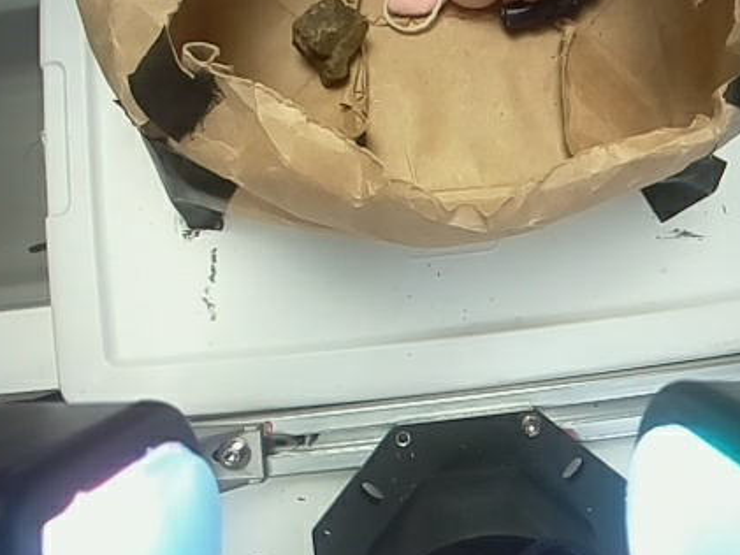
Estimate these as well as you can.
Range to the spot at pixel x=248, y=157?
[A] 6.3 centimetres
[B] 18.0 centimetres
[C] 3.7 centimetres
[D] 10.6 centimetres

B

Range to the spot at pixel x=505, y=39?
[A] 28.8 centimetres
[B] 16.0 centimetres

A

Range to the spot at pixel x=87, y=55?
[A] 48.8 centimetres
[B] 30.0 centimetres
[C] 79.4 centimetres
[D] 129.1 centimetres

B

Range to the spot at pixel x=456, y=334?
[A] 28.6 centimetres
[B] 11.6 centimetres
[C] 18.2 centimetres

A

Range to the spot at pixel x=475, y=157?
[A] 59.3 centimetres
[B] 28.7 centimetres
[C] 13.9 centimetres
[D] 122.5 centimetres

B

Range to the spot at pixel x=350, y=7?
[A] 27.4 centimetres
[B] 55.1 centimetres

A

